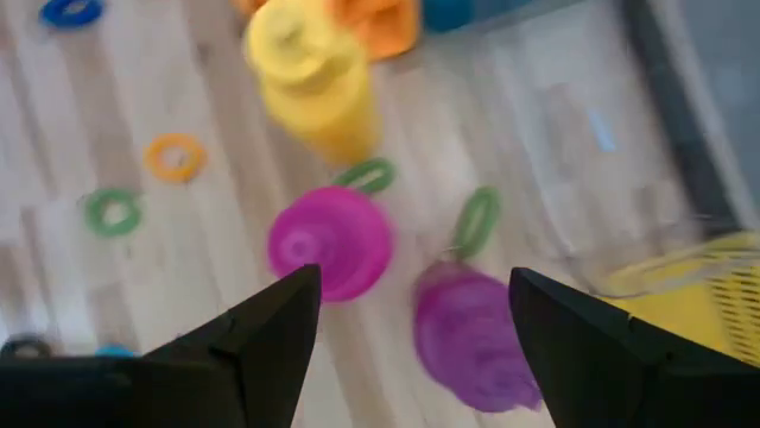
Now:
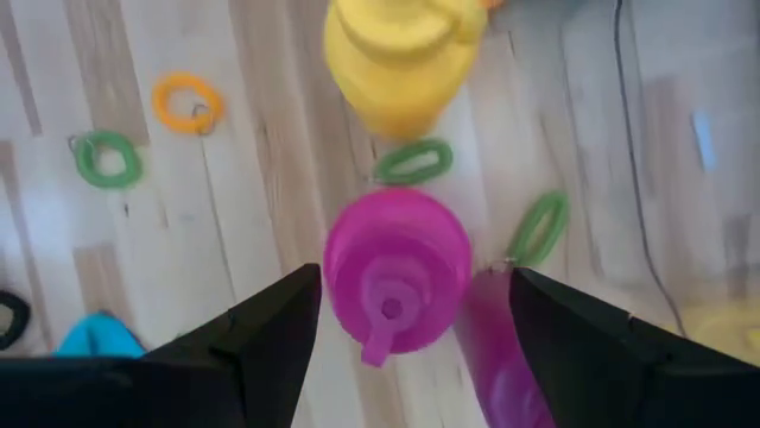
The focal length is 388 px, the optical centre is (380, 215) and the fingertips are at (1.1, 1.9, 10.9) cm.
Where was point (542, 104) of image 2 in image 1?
[462, 118]
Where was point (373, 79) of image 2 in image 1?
[292, 111]
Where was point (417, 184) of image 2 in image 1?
[367, 196]
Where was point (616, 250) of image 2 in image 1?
[547, 229]
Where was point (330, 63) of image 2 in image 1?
[267, 107]
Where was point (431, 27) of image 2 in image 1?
[314, 63]
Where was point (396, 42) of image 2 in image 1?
[292, 76]
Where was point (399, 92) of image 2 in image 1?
[314, 114]
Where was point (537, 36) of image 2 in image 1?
[452, 66]
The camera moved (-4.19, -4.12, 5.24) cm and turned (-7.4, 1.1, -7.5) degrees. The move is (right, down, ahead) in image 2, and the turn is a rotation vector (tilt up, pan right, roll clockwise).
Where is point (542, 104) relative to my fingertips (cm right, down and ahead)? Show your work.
Same point in image 1: (462, 118)
Lens distortion: small
Without the rotation = (462, 118) rotated by (7.4, -1.1, 7.5) degrees = (473, 75)
Parallax in x = 473 − 542 = -69 px
Pixels from centre = 473 − 380 = 93 px
Depth = (focal length × move right − pixels from centre × move ahead) / parallax = (388 × (-4.19) − 93 × 5.24) / (-69) = (-1625.72 − 487.32) / (-69) = -2113.04 / (-69) = 30.6 cm
Right of the camera = (x − centre x) × depth / focal length = (542 − 380) × 30.6 / 388 = 12.8 cm
Down from the camera = (y − centre y) × depth / focal length = (104 − 215) × 30.6 / 388 = -8.8 cm
Offset = (right, down, depth) − fingertips = (12.8, -8.8, 30.6) − (1.1, 1.9, 10.9) = (11.7, -10.7, 19.7) cm
Between the fingers? no
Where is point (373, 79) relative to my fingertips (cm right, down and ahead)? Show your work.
Same point in image 1: (292, 111)
Lens distortion: small
Without the rotation = (292, 111) rotated by (7.4, -1.1, 7.5) degrees = (298, 43)
Parallax in x = 298 − 373 = -75 px
Pixels from centre = 298 − 380 = -82 px
Depth = (focal length × move right − pixels from centre × move ahead) / parallax = (388 × (-4.19) − (-82) × 5.24) / (-75) = (-1625.72 − (-429.68)) / (-75) = -1196.04 / (-75) = 15.9 cm
Right of the camera = (x − centre x) × depth / focal length = (373 − 380) × 15.9 / 388 = -0.3 cm
Down from the camera = (y − centre y) × depth / focal length = (79 − 215) × 15.9 / 388 = -5.6 cm
Offset = (right, down, depth) − fingertips = (-0.3, -5.6, 15.9) − (1.1, 1.9, 10.9) = (-1.4, -7.5, 5.0) cm
Between the fingers? no
